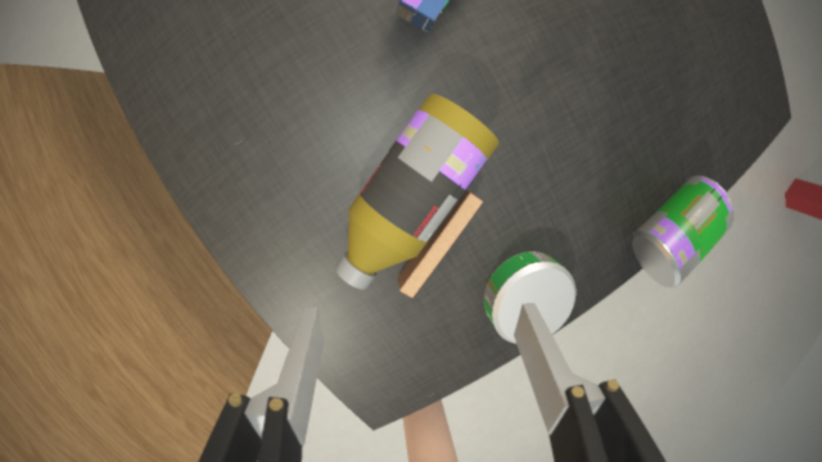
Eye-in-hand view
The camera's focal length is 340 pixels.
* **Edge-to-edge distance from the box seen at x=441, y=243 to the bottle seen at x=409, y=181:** 0.8cm
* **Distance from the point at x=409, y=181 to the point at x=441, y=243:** 7.0cm
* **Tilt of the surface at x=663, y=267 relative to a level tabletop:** 90°
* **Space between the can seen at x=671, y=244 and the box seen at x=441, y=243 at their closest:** 17.5cm
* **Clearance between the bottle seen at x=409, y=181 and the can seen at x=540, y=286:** 8.0cm
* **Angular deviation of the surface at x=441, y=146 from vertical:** 76°
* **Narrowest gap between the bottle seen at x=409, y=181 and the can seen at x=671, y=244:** 18.1cm
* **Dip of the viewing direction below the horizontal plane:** 72°
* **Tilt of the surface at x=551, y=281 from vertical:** 90°
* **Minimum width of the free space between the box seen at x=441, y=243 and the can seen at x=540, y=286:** 5.8cm
